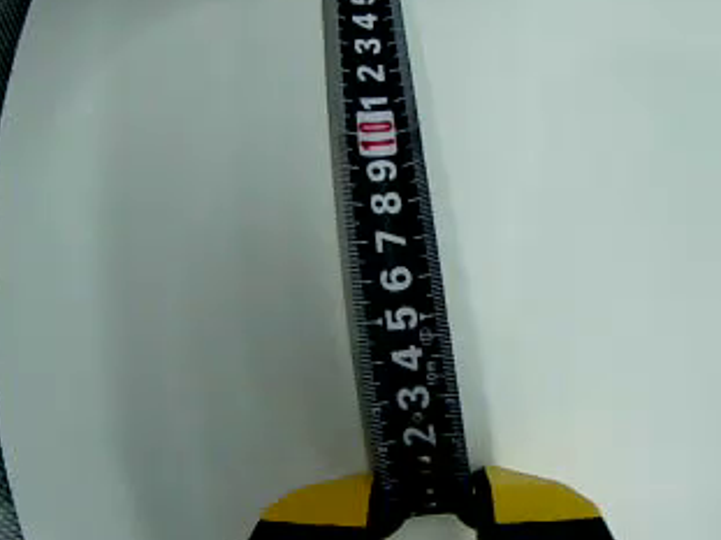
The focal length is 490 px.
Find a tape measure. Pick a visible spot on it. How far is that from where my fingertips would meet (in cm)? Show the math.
Where the fingertips would meet: pixel (450, 466), depth ≈ 12.5 cm
Tape measure: pixel (388, 230), depth ≈ 12.3 cm
Ahead = object depth − fingertip depth = 12.3 − 12.5 = -0.2 cm
Right of the fingertips ≈ -1.6 cm
Down from the fingertips ≈ -6.5 cm
Total distance = √(ahead² + right² + down²) = √((-0.2)² + (-1.6)² + (-6.5)²) = 6.7 cm
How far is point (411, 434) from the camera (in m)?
0.111
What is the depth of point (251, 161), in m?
0.144
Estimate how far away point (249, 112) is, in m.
0.147
